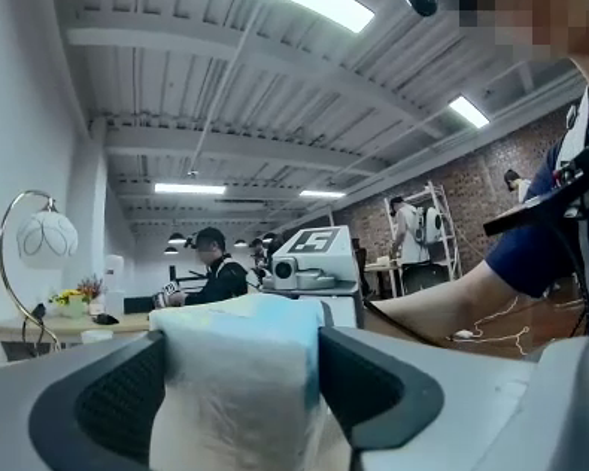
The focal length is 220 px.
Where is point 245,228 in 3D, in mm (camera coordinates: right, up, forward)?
(-1057, 145, 4804)

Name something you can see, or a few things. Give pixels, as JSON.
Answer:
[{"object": "tissue pack", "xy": [242, 422]}]

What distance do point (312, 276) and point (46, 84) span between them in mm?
2237

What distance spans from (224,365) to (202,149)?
3165 mm

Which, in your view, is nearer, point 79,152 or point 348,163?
point 79,152

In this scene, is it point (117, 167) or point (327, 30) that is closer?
point (327, 30)

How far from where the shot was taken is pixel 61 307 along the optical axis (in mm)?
815

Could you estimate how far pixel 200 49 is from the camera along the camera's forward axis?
4.495 feet

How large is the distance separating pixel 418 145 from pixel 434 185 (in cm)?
84.6

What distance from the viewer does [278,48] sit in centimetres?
171.3

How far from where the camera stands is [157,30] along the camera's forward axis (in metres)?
1.086

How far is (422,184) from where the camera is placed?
4.501 meters

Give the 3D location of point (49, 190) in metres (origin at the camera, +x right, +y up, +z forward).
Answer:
(-1.973, 0.378, 1.138)

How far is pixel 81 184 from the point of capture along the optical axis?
1.639 meters

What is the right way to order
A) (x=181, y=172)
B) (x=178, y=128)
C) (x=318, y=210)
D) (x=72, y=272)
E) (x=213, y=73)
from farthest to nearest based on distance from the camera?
1. (x=318, y=210)
2. (x=181, y=172)
3. (x=178, y=128)
4. (x=213, y=73)
5. (x=72, y=272)

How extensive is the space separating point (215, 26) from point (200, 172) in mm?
2549

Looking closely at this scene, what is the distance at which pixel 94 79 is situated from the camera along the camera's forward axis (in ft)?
4.520

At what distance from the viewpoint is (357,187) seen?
5.125 meters
